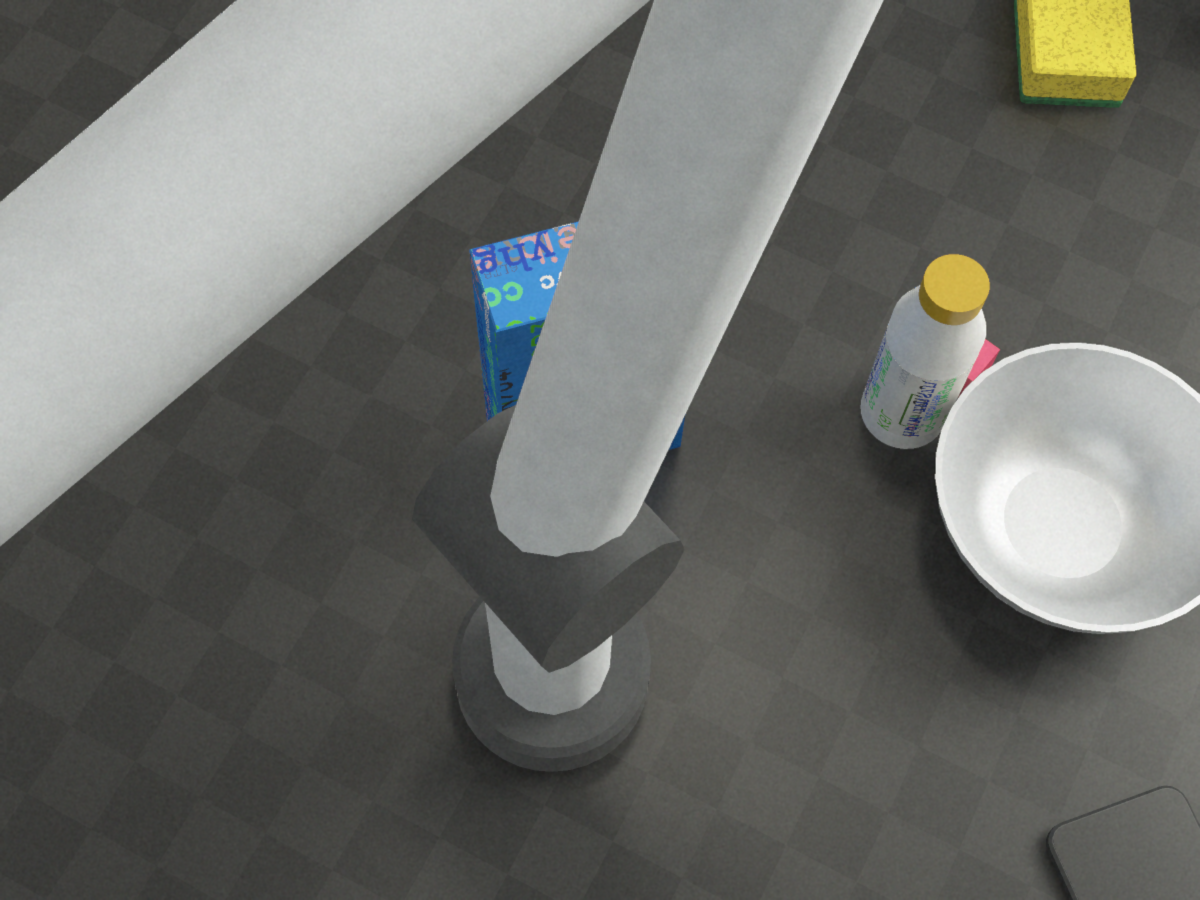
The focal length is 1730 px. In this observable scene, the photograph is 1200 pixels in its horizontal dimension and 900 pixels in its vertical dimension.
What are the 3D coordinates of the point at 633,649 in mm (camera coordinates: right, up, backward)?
(16, -95, -820)

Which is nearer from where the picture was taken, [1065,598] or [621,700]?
[621,700]

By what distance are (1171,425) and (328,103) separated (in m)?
0.632

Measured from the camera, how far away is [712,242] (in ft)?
1.609

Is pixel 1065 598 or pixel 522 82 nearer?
pixel 522 82

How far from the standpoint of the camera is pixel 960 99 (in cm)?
99.2

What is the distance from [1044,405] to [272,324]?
0.409 metres

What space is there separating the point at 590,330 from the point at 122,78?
55.6 centimetres

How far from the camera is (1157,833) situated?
0.815m

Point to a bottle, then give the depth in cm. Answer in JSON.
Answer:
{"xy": [927, 353], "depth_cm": 81.1}

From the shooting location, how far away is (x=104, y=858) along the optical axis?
2.659ft

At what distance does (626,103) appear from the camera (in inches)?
18.79

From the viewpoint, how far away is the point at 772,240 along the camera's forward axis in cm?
95.2

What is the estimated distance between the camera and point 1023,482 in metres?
0.891

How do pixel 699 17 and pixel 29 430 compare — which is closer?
pixel 29 430

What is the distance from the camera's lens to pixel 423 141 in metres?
0.356

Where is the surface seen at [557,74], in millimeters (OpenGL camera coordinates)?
(-9, 81, -371)

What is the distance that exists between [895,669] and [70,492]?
0.428 metres
